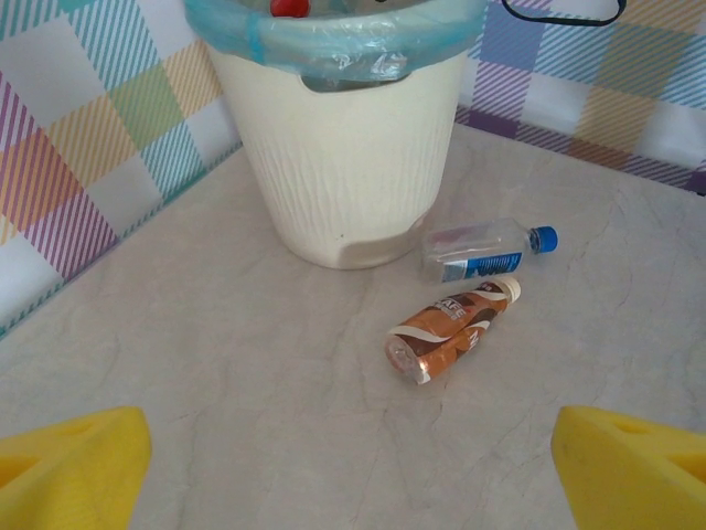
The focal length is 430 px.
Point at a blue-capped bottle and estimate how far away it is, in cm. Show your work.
Position in the image: (485, 250)
Endpoints: (423, 257), (557, 238)
Apparent span = sqrt((557 - 423)^2 + (257 - 238)^2) = 135 px
Actual span ≈ 16.0 cm
Distance from the camera = focal length * actual span / apparent span = 430 * 16.0 / 135 = 51.0 cm
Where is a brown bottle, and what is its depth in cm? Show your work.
Position in the image: (446, 331)
Endpoints: (441, 300), (470, 348)
Apparent span = sqrt((470 - 441)^2 + (348 - 300)^2) = 56 px
Actual span ≈ 5.4 cm
Distance from the camera = focal length * actual span / apparent span = 430 * 5.4 / 56 = 41.5 cm
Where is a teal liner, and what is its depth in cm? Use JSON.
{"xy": [332, 44], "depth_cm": 30.0}
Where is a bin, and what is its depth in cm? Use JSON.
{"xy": [342, 165], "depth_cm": 39.7}
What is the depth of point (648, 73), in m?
0.58
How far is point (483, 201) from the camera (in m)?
0.60
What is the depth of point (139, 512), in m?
0.38
